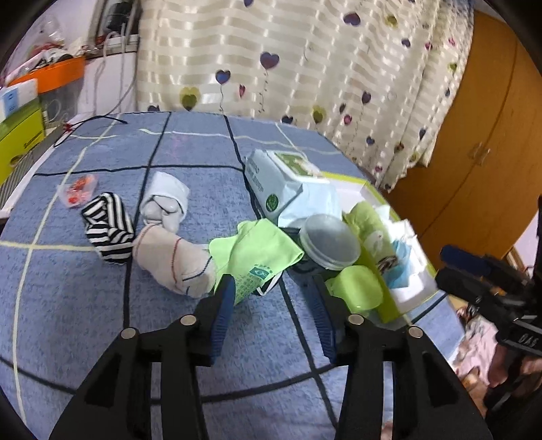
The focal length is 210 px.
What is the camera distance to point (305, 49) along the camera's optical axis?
1.527ft

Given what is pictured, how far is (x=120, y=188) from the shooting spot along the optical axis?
9.57 inches

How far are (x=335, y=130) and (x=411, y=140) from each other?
1.375 feet

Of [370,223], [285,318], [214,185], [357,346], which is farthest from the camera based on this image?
[214,185]

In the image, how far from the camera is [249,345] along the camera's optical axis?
16.6 centimetres

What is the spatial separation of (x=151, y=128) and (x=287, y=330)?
1.583ft

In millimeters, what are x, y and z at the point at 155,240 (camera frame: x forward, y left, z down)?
(164, 101, 11)

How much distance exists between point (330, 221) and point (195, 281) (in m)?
0.16

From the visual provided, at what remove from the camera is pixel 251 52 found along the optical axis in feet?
1.56

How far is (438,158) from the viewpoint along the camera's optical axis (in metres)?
0.76

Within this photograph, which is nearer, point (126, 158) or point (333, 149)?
point (126, 158)

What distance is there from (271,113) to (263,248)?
620mm

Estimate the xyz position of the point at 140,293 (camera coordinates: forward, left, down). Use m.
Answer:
(0.165, 0.123, 0.063)

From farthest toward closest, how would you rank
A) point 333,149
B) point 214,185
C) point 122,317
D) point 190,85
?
point 333,149 → point 190,85 → point 214,185 → point 122,317

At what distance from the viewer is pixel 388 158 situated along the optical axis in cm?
90.6

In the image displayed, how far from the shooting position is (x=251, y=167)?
1.046ft

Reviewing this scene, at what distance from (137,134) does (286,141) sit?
373mm

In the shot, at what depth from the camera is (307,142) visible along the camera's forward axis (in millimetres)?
564

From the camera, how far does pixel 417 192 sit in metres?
0.91

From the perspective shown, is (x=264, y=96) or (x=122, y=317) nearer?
(x=122, y=317)

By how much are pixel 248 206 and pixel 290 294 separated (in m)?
0.14

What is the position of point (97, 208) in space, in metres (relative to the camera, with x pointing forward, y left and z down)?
(0.171, 0.189, -0.021)

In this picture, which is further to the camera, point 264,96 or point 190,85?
point 264,96
